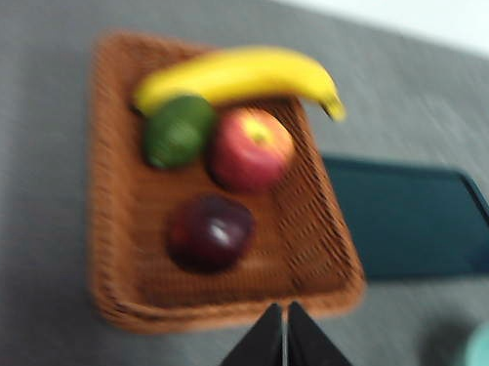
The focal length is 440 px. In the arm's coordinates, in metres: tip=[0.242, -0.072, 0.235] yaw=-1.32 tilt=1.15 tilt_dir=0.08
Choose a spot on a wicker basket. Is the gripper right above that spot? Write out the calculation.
Wicker basket: pixel (122, 267)
Spot straight below the gripper: below the picture
Offset right in the picture ~ -0.057 m
Offset up in the picture ~ 0.114 m
Picture right, in the arm's axes = (cos(yaw), sin(yaw)) = (cos(-1.32), sin(-1.32)) = (0.248, -0.969)
Picture up, in the arm's axes = (-sin(yaw), cos(yaw)) = (0.969, 0.248)
Move = offset right * picture right + offset up * picture up = -0.057 * (0.248, -0.969) + 0.114 * (0.969, 0.248) = (0.096, 0.084) m
Goal = tip + move = (0.242, -0.072) + (0.096, 0.084) = (0.338, 0.012) m
Distance to move = sqrt(0.096**2 + 0.084**2) = 0.128 m
Lined up (within 0.02 m)? 0.128 >= 0.02, so no
